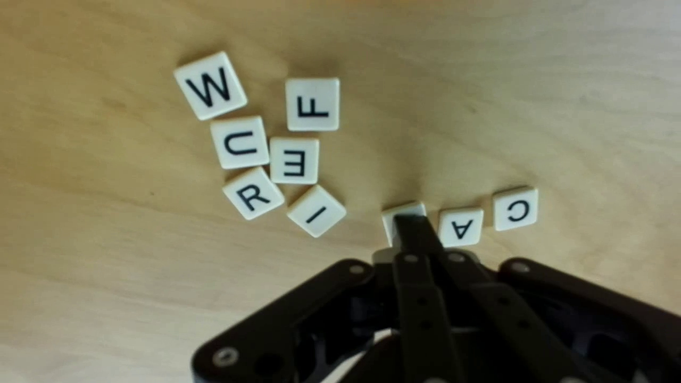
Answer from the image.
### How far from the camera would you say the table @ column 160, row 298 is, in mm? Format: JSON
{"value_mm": 186}

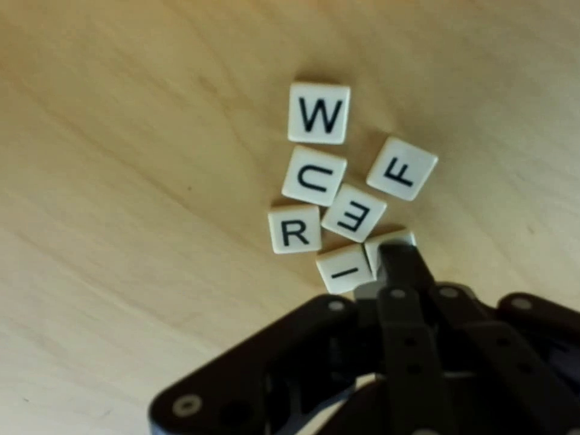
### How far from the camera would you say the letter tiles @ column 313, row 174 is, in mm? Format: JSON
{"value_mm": 151}

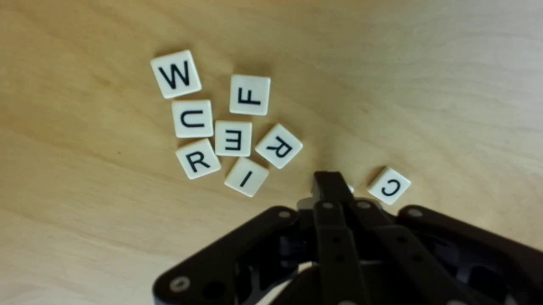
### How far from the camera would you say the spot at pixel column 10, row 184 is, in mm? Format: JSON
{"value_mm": 165}

